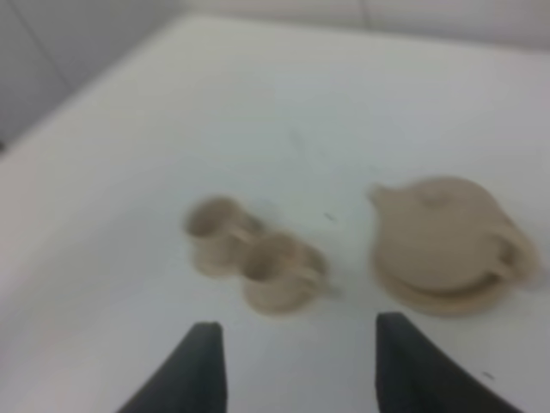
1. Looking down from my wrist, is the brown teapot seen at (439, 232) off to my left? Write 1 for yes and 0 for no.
0
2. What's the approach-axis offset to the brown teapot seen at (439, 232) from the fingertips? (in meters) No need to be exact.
Roughly 0.21 meters ahead of the tips.
